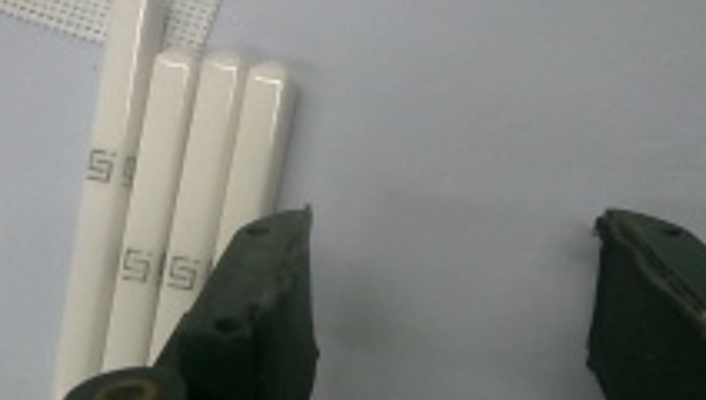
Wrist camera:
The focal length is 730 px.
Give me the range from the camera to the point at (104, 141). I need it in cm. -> approx. 11.9 cm
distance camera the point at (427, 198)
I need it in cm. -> approx. 11.5 cm
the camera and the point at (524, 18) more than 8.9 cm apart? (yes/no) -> yes
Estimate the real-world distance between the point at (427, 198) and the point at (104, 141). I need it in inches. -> approx. 2.1 in
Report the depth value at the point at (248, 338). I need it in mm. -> approx. 70 mm
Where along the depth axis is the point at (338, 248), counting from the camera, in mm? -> approx. 116 mm
